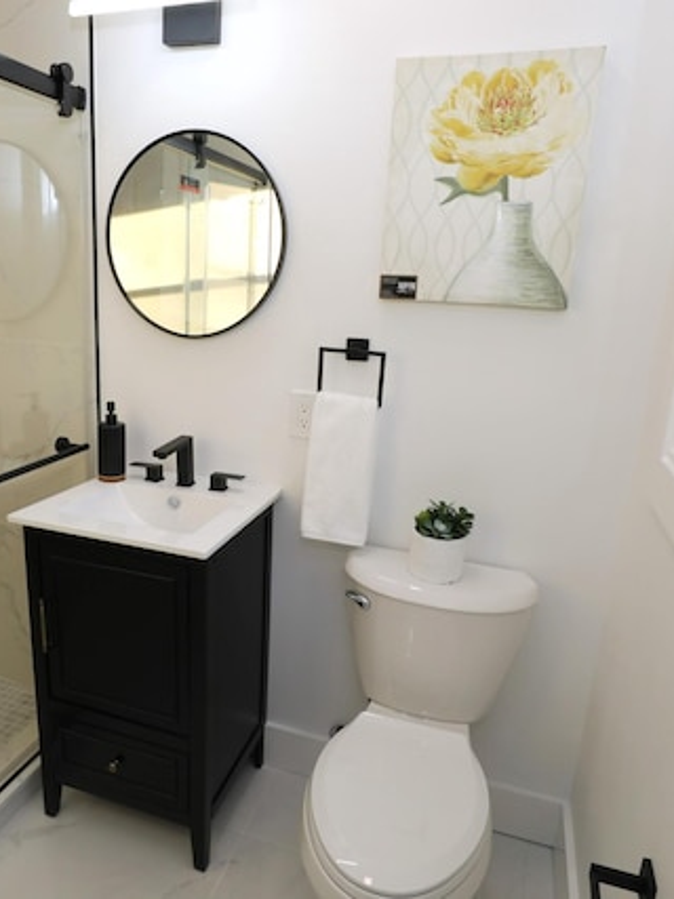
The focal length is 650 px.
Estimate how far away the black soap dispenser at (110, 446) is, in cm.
187.0
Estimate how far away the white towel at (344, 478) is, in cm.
166.5
